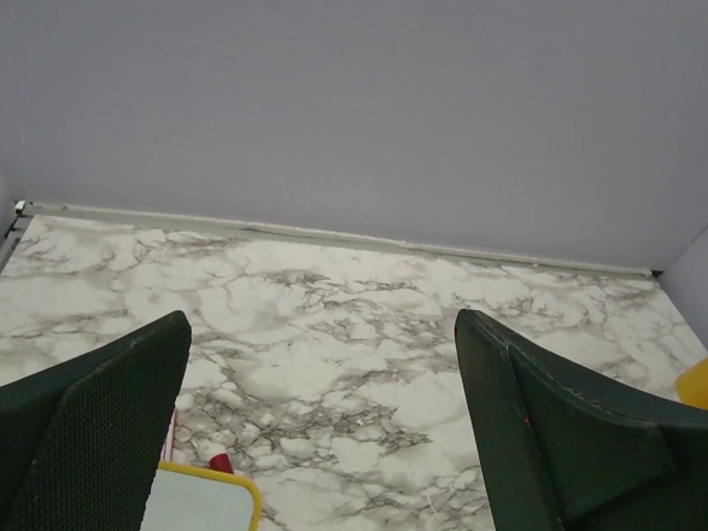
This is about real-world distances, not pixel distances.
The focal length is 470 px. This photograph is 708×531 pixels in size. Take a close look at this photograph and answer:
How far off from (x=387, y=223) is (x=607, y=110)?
0.37 meters

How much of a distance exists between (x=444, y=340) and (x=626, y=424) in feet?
2.12

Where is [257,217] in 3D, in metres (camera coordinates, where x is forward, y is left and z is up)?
(0.774, 0.159, 0.078)

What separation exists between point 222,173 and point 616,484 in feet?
2.30

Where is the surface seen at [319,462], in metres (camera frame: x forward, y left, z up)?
(0.527, 0.039, -0.220)

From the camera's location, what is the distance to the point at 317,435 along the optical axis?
0.55m

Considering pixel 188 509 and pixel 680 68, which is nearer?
pixel 188 509

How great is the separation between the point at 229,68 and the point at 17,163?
34.6 cm

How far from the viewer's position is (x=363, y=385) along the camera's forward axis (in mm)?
610

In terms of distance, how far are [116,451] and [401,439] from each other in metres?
0.51

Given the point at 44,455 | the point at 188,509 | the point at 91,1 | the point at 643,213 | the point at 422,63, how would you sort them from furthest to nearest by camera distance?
the point at 643,213 → the point at 422,63 → the point at 91,1 → the point at 188,509 → the point at 44,455

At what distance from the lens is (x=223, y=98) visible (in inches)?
24.48

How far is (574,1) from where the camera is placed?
0.58 metres

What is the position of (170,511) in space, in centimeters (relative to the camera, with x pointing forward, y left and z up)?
(34.8, 13.7, -18.3)

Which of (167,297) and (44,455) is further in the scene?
(167,297)

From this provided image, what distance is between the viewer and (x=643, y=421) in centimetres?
6.2

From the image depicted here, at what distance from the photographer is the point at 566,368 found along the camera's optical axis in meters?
0.10

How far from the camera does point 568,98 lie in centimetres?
67.1

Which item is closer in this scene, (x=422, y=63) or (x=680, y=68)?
(x=422, y=63)

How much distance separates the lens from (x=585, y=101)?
0.68 m

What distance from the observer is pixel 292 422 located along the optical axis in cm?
55.1

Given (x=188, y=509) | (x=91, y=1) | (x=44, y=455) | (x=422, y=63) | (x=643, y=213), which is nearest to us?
(x=44, y=455)

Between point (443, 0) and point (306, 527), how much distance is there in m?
0.61
